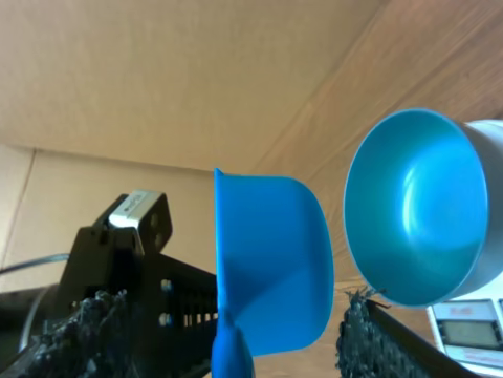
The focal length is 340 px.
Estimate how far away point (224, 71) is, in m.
0.631
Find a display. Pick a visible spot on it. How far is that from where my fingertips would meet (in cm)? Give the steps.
Where the fingertips would meet: at (237, 312), depth: about 9.5 cm
Display: at (467, 334), depth: about 30.6 cm
Ahead = object depth - fingertip depth = 30.6 - 9.5 = 21.1 cm
Right of the fingertips: about 20.9 cm
Down from the fingertips: about 9.9 cm
Total distance = sqrt(ahead^2 + right^2 + down^2) = sqrt(21.1^2 + 20.9^2 + 9.9^2) = 31.3 cm
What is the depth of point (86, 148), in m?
0.881
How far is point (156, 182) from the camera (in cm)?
98.8
